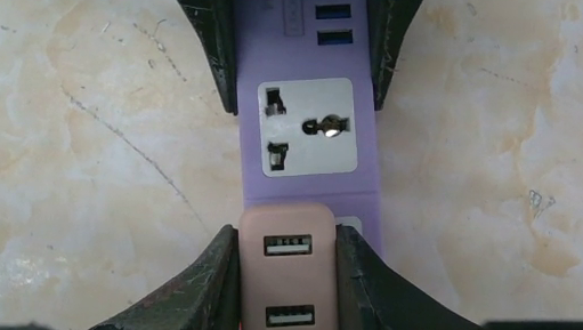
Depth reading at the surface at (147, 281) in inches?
Close to 8.1 inches.
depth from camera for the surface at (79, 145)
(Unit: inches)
Estimated at 8.1 inches.
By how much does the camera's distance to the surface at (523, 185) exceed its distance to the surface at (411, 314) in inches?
Approximately 5.0 inches.
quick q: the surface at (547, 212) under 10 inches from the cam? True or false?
true
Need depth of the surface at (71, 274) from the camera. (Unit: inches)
The depth is 8.0 inches.
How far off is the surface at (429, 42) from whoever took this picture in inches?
That's 8.2 inches.
